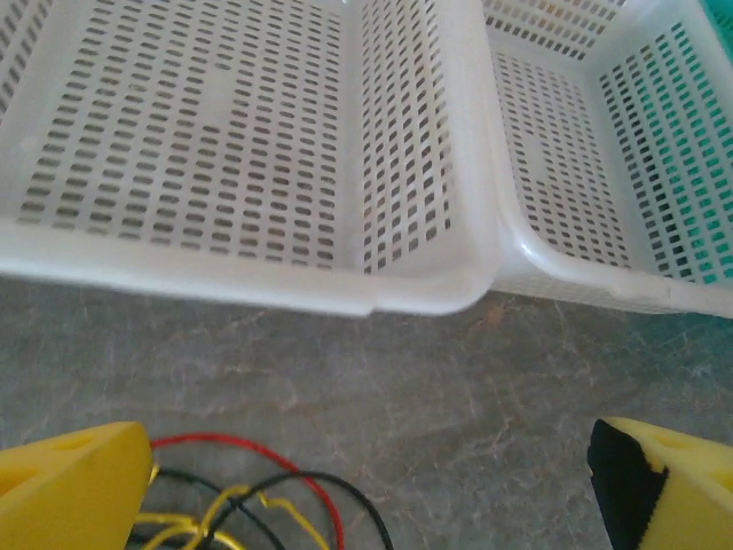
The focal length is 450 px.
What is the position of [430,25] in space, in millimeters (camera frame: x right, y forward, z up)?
(43, 276, 154)

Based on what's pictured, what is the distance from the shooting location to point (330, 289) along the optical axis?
163 mm

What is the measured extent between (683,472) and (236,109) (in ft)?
0.996

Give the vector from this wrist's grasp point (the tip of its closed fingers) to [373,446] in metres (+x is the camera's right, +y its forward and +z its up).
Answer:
(0.006, 0.159, -0.061)

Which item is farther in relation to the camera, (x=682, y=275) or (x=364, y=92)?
(x=682, y=275)

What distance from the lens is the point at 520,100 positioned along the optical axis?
16.63 inches

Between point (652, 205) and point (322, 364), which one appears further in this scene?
point (652, 205)

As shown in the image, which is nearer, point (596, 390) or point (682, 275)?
point (596, 390)

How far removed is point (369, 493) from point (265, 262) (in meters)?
0.152

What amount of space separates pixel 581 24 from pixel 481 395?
386 millimetres

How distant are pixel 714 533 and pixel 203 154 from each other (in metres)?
0.289

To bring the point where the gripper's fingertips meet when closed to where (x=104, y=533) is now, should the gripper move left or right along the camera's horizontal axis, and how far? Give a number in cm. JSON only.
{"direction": "left", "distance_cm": 4.8}

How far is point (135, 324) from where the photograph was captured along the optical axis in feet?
0.766

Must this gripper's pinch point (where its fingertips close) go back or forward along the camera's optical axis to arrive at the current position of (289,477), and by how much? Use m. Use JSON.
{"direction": "forward", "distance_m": 0.131}

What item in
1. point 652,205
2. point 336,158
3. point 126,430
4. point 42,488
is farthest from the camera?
point 652,205

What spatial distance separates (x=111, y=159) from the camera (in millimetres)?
259

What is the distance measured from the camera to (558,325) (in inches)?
13.27

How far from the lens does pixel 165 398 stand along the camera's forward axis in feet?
0.738

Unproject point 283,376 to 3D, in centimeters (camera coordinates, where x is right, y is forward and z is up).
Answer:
(-4.3, 25.0, -5.6)

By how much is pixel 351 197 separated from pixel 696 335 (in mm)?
331

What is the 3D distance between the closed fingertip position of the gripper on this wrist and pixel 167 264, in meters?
0.092

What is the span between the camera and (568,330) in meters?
0.339

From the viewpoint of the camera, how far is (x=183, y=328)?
24.1cm

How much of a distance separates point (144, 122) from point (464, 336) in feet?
0.802

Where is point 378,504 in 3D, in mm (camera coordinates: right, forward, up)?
(9, 242, -123)

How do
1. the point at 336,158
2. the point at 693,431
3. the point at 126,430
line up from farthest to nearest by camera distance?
the point at 693,431 → the point at 336,158 → the point at 126,430

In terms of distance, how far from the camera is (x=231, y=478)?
8.73 inches
